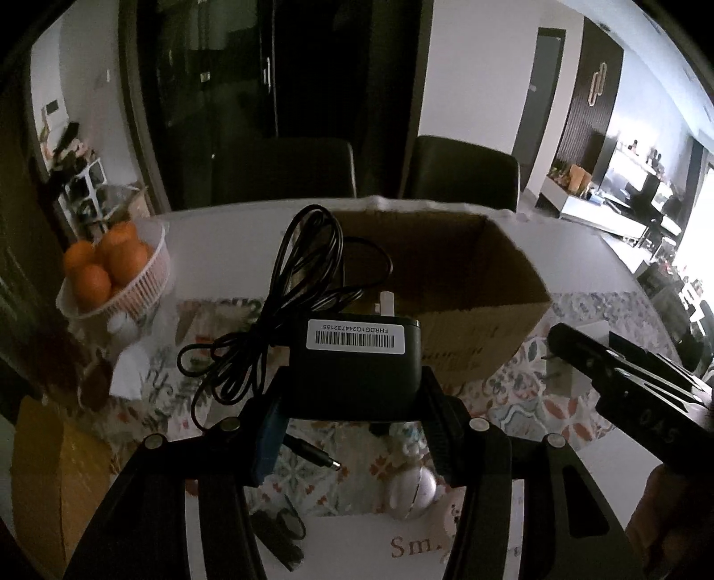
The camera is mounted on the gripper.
Compare the surface at (184, 191) with the surface at (468, 372): which one is closer to the camera? the surface at (468, 372)
i need the depth for the surface at (509, 126)
Give it in centimeters. 110.6 cm
From where this photo was taken, how far away is the surface at (486, 198) in centimeters? 73.7 cm
what's the real distance the surface at (151, 200) to the surface at (509, 126)
Give it in centimeters. 214.6 cm
Distance of the surface at (514, 227) from the lens in centimeters? 56.9 cm
Estimate the distance between the camera and the surface at (151, 200). Give it in centimeters. 127.1 cm
